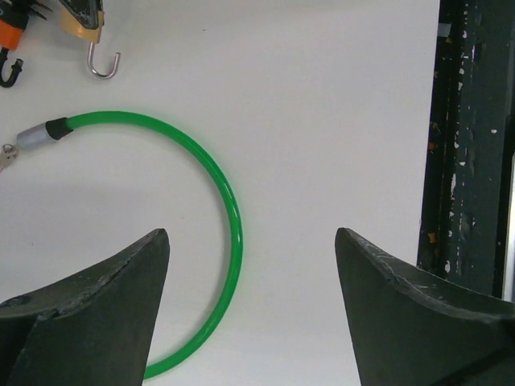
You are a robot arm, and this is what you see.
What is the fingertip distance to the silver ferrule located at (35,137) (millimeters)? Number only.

333

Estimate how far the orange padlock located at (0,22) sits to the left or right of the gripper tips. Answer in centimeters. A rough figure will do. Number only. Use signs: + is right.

-27

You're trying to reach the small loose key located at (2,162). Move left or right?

left

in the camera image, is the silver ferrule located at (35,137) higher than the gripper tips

yes

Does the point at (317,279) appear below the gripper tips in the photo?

yes

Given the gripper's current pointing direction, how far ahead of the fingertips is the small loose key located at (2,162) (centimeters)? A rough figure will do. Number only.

20

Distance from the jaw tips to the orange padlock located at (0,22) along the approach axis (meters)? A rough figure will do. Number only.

0.30

